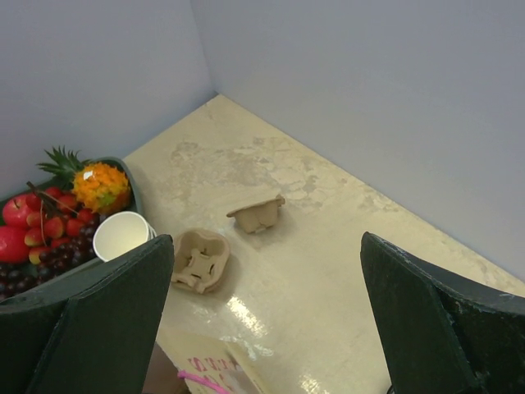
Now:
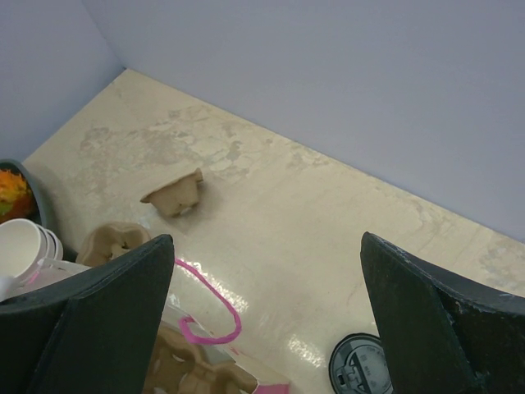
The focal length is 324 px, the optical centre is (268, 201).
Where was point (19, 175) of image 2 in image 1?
[123, 172]
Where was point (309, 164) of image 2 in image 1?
[380, 208]
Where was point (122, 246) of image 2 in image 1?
[201, 252]
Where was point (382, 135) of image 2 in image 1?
[460, 195]
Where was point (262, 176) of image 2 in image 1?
[334, 212]
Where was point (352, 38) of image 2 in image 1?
[453, 109]
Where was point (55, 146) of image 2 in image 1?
[149, 152]
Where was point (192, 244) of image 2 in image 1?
[263, 262]
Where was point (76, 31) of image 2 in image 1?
[188, 58]
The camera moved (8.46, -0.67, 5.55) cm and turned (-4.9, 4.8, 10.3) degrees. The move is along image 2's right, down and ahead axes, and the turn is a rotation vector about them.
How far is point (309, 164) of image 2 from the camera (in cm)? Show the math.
Same point in image 1: (380, 208)
Lens distortion: small
Without the rotation = (380, 208) rotated by (4.9, -4.8, -10.3) degrees = (348, 163)
Disparity in x = 348 − 309 = 39 px
Pixels from centre = 348 − 268 = 80 px
Depth = (focal length × move right − pixels from centre × move ahead) / disparity = (324 × 8.46 − 80 × 5.55) / 39 = (2741.04 − 444) / 39 = 2297.04 / 39 = 58.9 cm
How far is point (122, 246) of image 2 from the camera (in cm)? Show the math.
Same point in image 1: (201, 252)
Lens distortion: small
Without the rotation = (201, 252) rotated by (4.9, -4.8, -10.3) degrees = (181, 238)
Disparity in x = 181 − 122 = 59 px
Pixels from centre = 181 − 268 = -87 px
Depth = (focal length × move right − pixels from centre × move ahead) / disparity = (324 × 8.46 − (-87) × 5.55) / 59 = (2741.04 − (-482.85)) / 59 = 3223.89 / 59 = 54.6 cm
